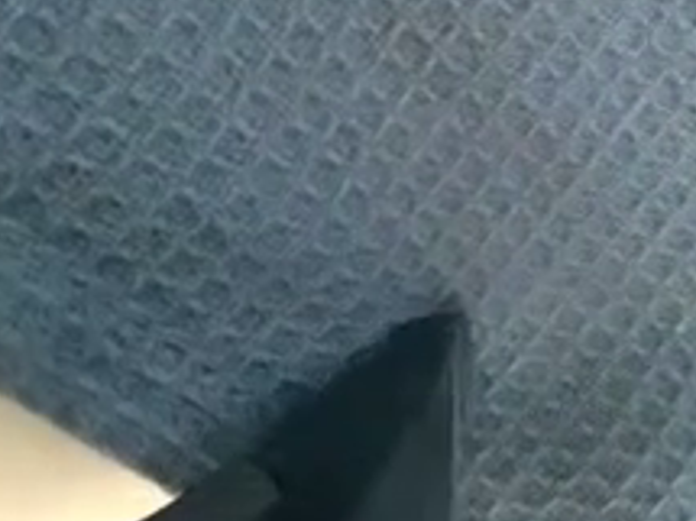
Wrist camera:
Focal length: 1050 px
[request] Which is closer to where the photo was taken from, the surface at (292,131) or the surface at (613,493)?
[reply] The surface at (292,131)
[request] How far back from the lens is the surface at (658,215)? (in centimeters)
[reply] 11cm
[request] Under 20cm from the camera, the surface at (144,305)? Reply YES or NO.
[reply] YES
